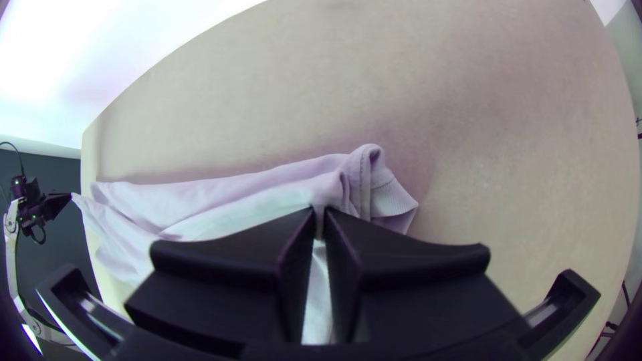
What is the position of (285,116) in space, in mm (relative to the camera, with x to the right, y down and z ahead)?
(-25, -26, 165)

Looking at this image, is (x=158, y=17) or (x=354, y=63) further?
(x=158, y=17)

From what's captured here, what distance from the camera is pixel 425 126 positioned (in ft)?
0.429

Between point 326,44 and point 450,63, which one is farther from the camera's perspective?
point 326,44

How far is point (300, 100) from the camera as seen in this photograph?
16.2cm

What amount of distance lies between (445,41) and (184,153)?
9.76 inches

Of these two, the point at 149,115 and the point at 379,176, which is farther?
the point at 149,115

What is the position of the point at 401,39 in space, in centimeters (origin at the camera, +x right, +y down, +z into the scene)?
(5.7, -8.0, 14.0)

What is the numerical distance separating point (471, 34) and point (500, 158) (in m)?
0.089

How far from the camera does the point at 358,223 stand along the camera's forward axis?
7.9cm

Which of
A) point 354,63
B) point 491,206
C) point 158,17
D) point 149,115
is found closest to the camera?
point 491,206

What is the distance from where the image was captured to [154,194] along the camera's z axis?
0.631 ft

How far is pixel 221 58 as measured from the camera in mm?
198

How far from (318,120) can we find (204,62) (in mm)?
149

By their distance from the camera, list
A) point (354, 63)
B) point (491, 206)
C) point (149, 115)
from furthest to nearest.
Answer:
point (149, 115), point (354, 63), point (491, 206)

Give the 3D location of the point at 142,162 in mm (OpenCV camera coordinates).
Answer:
(-234, 14, 238)

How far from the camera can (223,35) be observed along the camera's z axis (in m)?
0.203

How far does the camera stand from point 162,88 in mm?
235

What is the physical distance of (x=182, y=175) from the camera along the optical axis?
0.202 meters

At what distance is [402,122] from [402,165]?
0.027 m

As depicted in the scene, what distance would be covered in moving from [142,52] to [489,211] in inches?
16.54

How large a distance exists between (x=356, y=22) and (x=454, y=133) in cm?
10.6

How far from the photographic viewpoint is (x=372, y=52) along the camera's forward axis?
0.480ft
